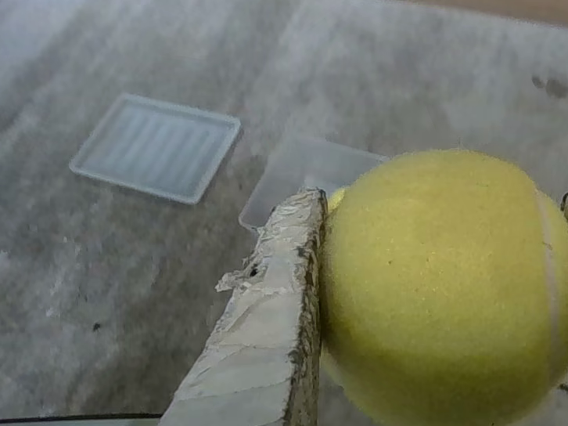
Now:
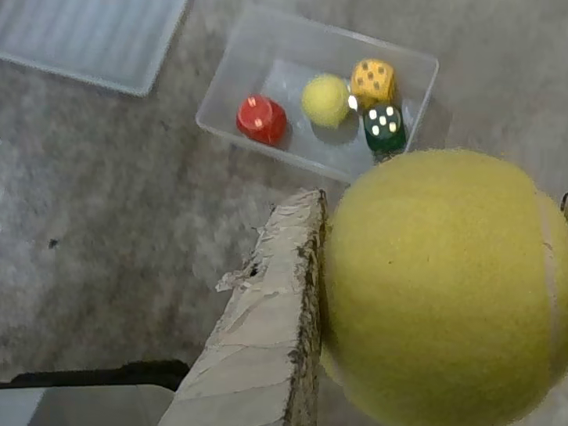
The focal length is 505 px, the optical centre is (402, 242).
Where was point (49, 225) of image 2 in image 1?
[96, 310]
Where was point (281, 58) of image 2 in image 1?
[311, 175]
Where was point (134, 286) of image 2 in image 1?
[164, 366]
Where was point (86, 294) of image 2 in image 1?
[119, 373]
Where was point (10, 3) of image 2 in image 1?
[95, 133]
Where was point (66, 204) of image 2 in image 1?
[114, 293]
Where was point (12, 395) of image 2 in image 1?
out of view
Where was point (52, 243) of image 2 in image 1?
[95, 326]
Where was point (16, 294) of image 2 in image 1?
[55, 373]
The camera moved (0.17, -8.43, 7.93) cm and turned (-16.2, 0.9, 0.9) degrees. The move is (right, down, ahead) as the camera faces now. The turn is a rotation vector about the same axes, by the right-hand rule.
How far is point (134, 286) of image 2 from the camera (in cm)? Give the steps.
Match in image 1: (164, 366)
Lens distortion: small
Corrected for the turn = (164, 366) rotated by (16.2, -0.9, -0.9) degrees = (162, 225)
Disparity in y = 225 - 286 = -61 px
Pixels from centre = 225 - 242 = -17 px
Depth = (focal length * move down - pixels from centre * move ahead) / disparity = (505 * (-8.43) - (-17) * 7.93) / (-61) = (-4257.15 - (-134.81)) / (-61) = -4122.34 / (-61) = 67.6 cm
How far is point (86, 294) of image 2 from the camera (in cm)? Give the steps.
Match in image 1: (119, 373)
Lens distortion: small
Corrected for the turn = (119, 373) rotated by (16.2, -0.9, -0.9) degrees = (119, 232)
Disparity in y = 232 - 294 = -62 px
Pixels from centre = 232 - 242 = -10 px
Depth = (focal length * move down - pixels from centre * move ahead) / disparity = (505 * (-8.43) - (-10) * 7.93) / (-62) = (-4257.15 - (-79.3)) / (-62) = -4177.85 / (-62) = 67.4 cm
